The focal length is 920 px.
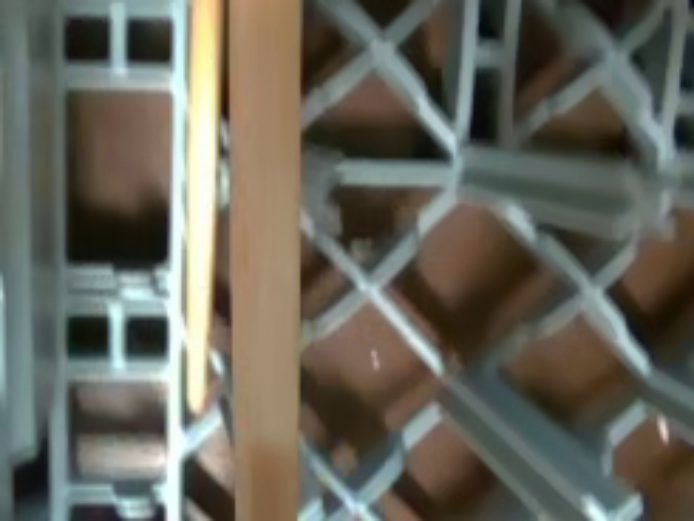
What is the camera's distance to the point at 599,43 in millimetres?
212

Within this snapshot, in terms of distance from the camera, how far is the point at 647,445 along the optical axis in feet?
0.85

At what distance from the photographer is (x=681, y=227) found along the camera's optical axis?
0.25 meters

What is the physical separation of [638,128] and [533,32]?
0.03 meters

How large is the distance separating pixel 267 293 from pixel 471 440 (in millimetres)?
129

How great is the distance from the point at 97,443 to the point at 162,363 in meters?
0.03

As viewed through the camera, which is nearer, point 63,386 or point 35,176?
point 35,176

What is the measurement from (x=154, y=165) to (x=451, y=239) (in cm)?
7.7

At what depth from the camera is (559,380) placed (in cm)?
25.0

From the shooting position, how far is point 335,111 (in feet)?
0.73

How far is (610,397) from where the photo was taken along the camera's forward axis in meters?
0.25

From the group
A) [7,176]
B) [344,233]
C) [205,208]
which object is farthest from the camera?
[344,233]

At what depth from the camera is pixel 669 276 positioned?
252 mm

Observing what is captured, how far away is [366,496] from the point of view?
0.720 ft

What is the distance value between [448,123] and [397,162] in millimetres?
14

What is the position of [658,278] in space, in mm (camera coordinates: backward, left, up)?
(-251, -80, -5)

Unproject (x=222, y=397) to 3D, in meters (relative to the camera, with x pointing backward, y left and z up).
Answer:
(-0.218, 0.030, -0.033)

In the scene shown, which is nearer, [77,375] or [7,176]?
[7,176]

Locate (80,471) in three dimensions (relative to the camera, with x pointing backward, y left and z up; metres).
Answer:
(-0.226, 0.068, -0.054)

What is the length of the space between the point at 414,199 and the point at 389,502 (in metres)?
0.08

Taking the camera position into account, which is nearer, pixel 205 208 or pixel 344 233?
pixel 205 208

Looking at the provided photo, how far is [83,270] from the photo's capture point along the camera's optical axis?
0.21 metres

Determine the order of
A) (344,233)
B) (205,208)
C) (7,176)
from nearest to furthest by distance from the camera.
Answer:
(7,176) < (205,208) < (344,233)
